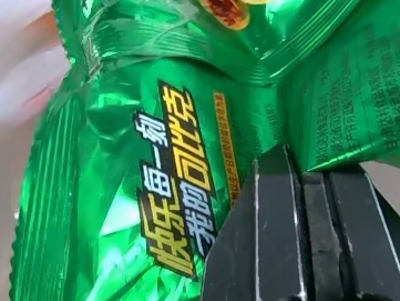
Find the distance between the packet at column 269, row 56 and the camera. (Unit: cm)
12.1
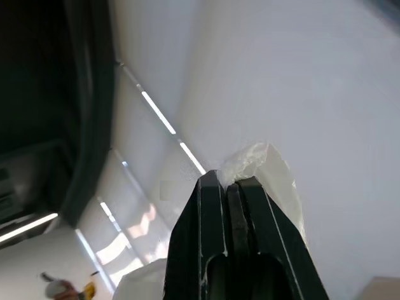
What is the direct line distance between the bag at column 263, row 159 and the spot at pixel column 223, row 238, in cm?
5.2
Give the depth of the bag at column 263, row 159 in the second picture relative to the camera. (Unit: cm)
10.6
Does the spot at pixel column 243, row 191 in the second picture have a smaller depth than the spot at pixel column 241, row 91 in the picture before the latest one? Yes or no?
Yes
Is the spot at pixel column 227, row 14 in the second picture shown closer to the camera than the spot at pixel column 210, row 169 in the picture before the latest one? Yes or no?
No
